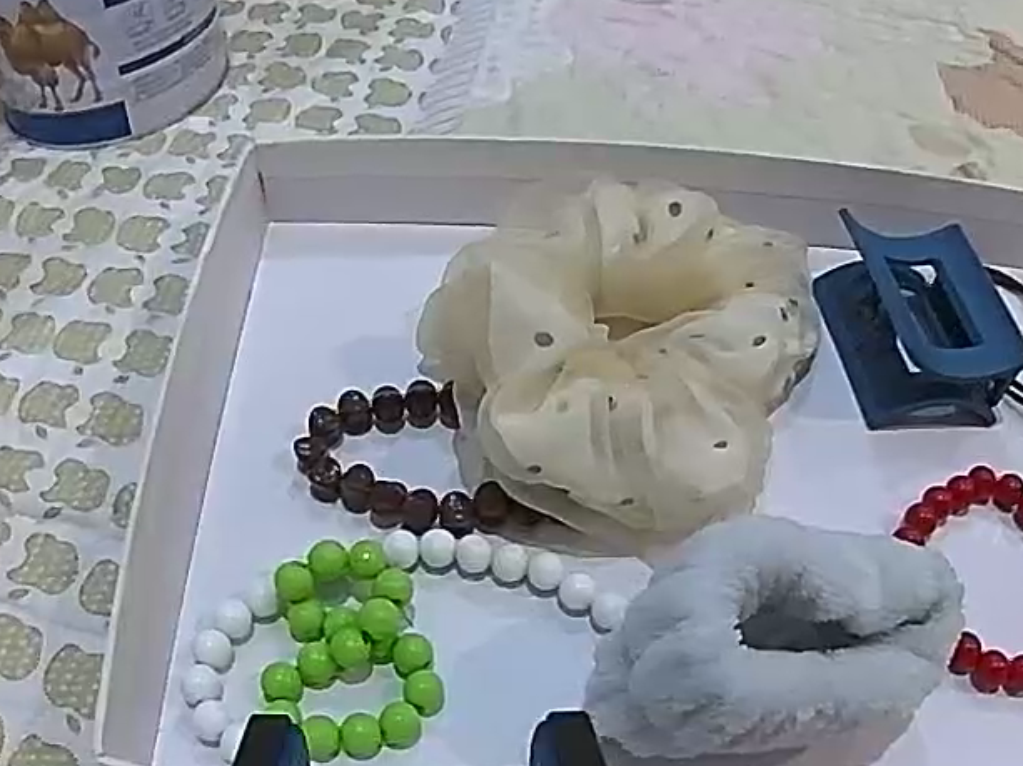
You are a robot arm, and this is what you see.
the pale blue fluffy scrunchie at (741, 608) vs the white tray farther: white tray
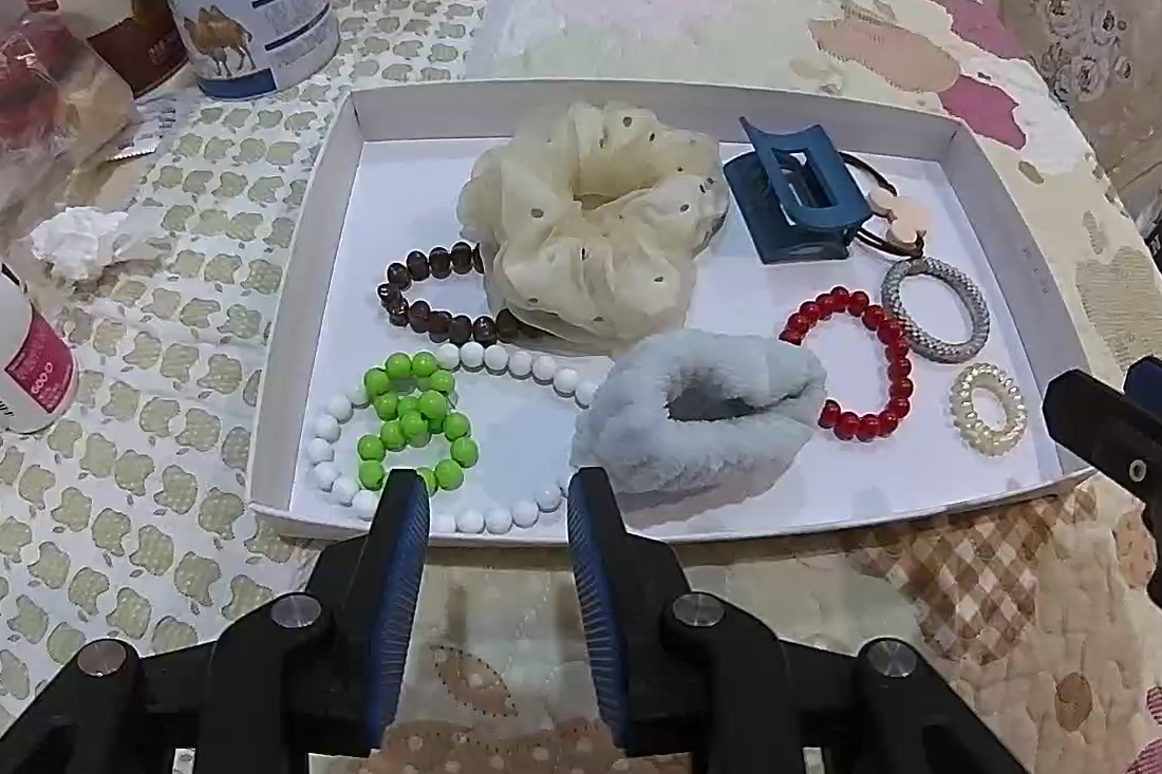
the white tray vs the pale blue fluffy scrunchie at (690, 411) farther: white tray
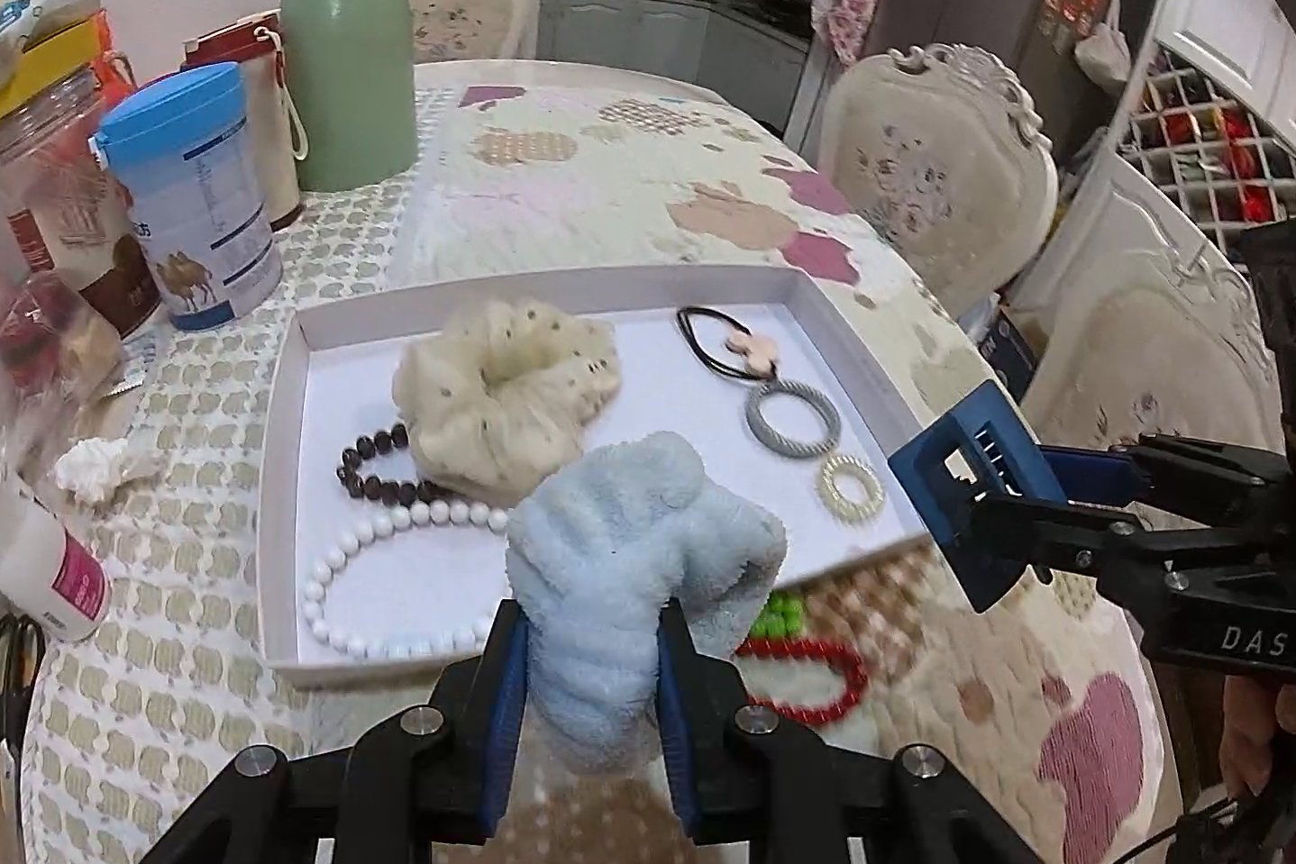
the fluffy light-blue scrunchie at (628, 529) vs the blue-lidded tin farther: blue-lidded tin
